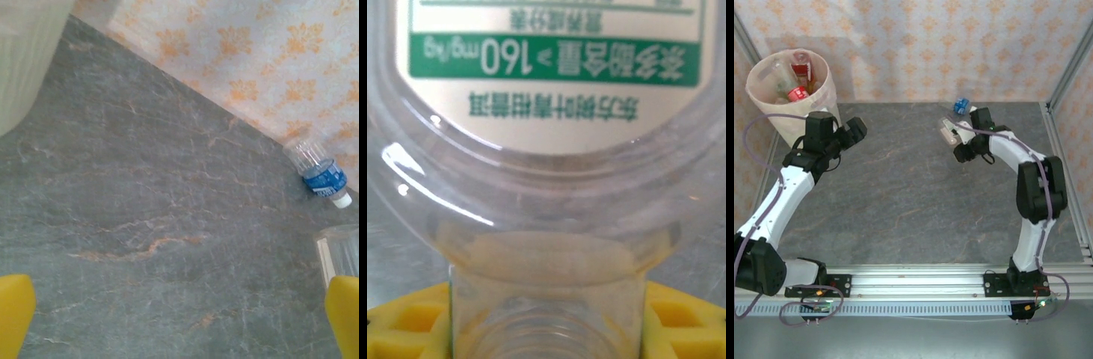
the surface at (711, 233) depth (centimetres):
15
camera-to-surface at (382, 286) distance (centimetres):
15
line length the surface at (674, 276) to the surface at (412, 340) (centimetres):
13
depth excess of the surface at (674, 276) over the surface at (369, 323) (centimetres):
9
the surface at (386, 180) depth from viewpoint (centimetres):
15
